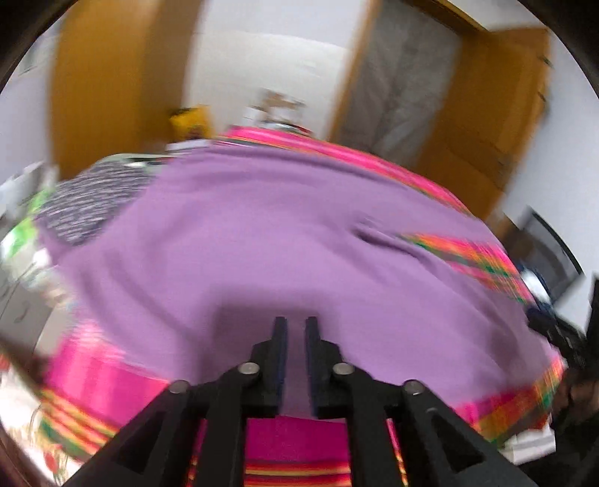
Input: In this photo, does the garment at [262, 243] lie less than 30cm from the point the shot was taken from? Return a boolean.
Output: true
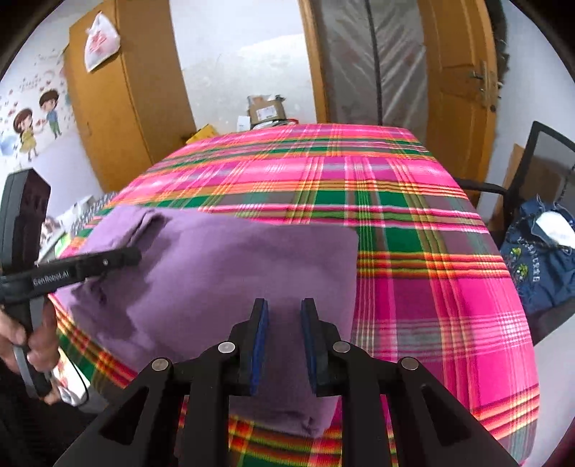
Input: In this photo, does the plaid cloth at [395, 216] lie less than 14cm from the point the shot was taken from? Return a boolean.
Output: false
